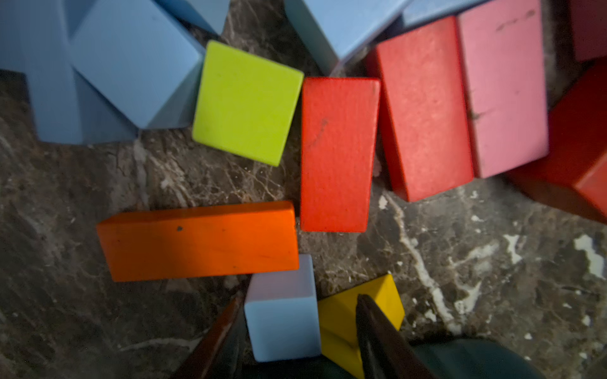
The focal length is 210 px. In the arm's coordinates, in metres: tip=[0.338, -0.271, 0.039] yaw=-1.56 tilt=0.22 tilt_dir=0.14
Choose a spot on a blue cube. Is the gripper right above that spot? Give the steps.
Blue cube: pixel (282, 324)
Where the gripper would land: (298, 304)
Error right in the picture ≈ -0.007 m
Error up in the picture ≈ -0.004 m
Picture right, in the arm's axes = (cos(yaw), sin(yaw)) = (cos(-1.56), sin(-1.56)) = (0.011, -1.000)
Picture up, in the arm's axes = (-sin(yaw), cos(yaw)) = (1.000, 0.011)
Move = error right × picture right + error up × picture up = -0.007 × (0.011, -1.000) + (-0.004) × (1.000, 0.011) = (-0.004, 0.007) m
Target = tip + move = (0.338, -0.271) + (-0.004, 0.007) = (0.334, -0.264) m
Distance to move = √((-0.004)² + 0.007²) = 0.008 m
Lined up (within 0.02 m)? 0.008 < 0.02, so yes
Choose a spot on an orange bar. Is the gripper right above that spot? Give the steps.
Orange bar: pixel (200, 241)
Where the gripper would land: (298, 304)
Error right in the picture ≈ -0.045 m
Error up in the picture ≈ 0.024 m
Picture right, in the arm's axes = (cos(yaw), sin(yaw)) = (cos(-1.56), sin(-1.56)) = (0.011, -1.000)
Picture up, in the arm's axes = (-sin(yaw), cos(yaw)) = (1.000, 0.011)
Move = error right × picture right + error up × picture up = -0.045 × (0.011, -1.000) + 0.024 × (1.000, 0.011) = (0.024, 0.045) m
Target = tip + move = (0.338, -0.271) + (0.024, 0.045) = (0.362, -0.226) m
Distance to move = √(0.024² + 0.045²) = 0.051 m
Lined up (within 0.02 m)? 0.051 ≥ 0.02, so no
